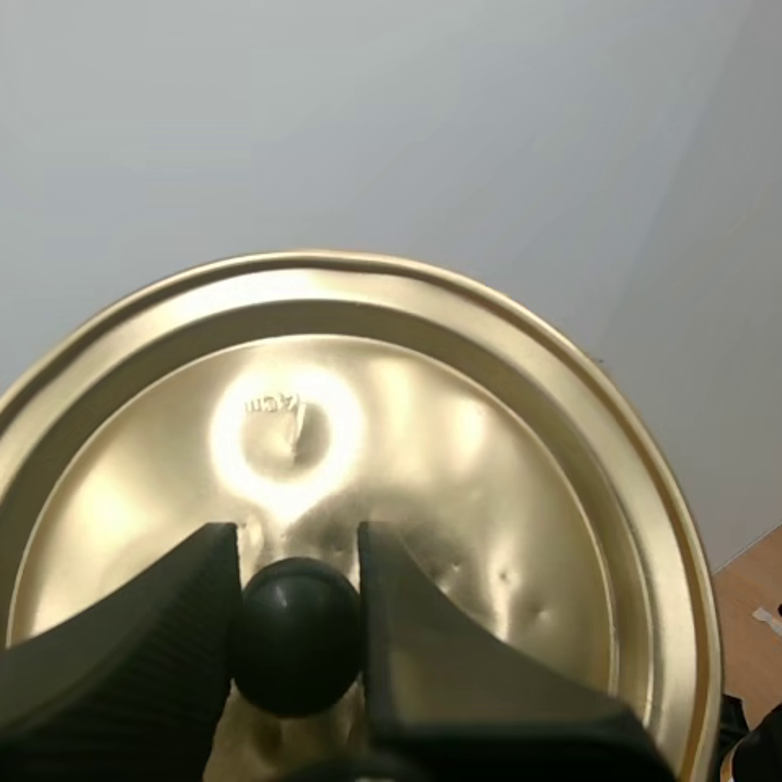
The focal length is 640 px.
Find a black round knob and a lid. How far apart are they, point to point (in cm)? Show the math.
Black round knob: at (298, 634), depth ≈ 11.1 cm
Lid: at (295, 398), depth ≈ 14.5 cm
Difference in the image plane ≈ 4.1 cm
Depth difference = 14.5 − 11.1 = 3.4 cm
Total distance = √(difference in the image plane² + depth difference²) = √(4.1² + 3.4²) = 5.3 cm
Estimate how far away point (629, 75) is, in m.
0.461
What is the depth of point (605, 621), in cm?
13.7
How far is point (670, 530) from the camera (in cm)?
13.1
